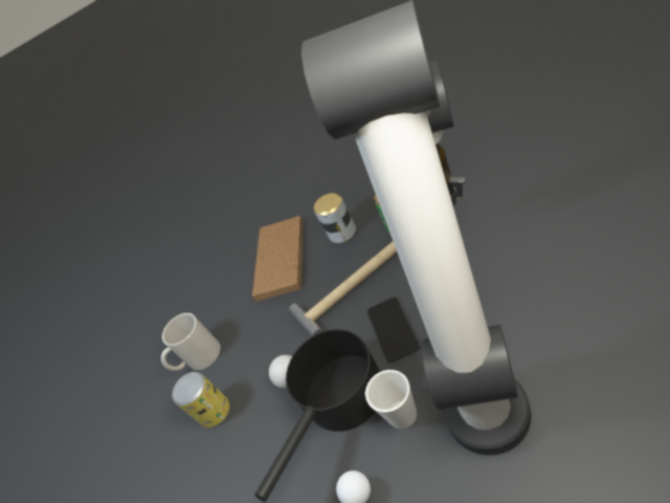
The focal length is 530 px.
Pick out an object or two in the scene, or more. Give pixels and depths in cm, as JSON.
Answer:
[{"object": "can", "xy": [334, 218], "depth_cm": 129.0}, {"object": "ball", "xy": [353, 487], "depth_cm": 86.9}, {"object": "hammer", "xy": [338, 292], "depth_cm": 121.1}, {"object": "cup", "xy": [389, 396], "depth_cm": 98.3}]

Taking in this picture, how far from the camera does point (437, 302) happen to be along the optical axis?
692mm

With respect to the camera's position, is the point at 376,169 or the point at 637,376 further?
the point at 637,376

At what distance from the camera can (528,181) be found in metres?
1.253

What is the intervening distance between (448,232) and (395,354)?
1.571 feet

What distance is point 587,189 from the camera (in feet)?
3.846

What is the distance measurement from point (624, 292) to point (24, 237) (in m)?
2.017

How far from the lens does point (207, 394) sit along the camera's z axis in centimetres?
107.1

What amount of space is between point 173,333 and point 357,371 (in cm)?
45.5

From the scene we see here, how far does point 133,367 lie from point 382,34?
1104 mm

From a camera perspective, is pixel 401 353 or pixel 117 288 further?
pixel 117 288

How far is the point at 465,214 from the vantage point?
1259 mm

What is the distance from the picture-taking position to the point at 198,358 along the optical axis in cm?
121.6

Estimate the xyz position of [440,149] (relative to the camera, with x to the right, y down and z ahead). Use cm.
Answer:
(19.1, -18.5, 97.0)

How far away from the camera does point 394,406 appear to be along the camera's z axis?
3.263 ft

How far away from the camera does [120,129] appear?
2393 mm

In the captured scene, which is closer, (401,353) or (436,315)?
(436,315)

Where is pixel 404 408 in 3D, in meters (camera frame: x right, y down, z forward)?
(0.118, 0.266, 0.906)
